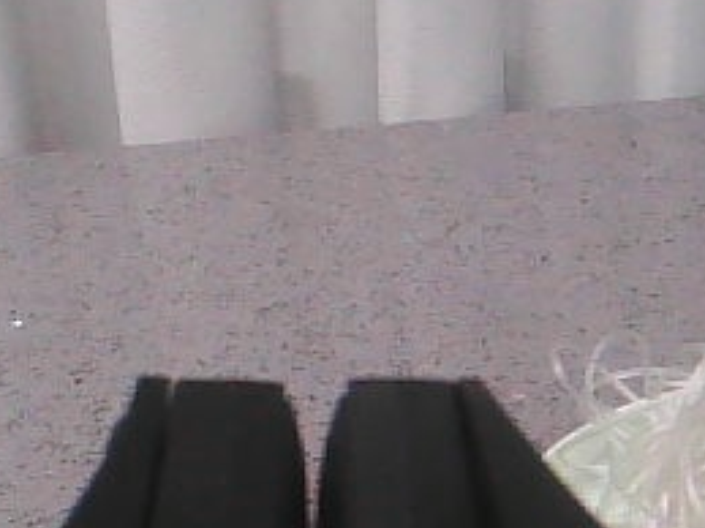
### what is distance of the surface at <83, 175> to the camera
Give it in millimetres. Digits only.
657

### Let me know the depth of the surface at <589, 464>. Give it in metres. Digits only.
0.387

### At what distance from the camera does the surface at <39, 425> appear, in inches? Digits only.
18.2

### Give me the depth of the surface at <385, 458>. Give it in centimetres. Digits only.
10.6

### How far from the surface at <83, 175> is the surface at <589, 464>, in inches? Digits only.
13.8

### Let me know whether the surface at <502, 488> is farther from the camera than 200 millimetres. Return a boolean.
false

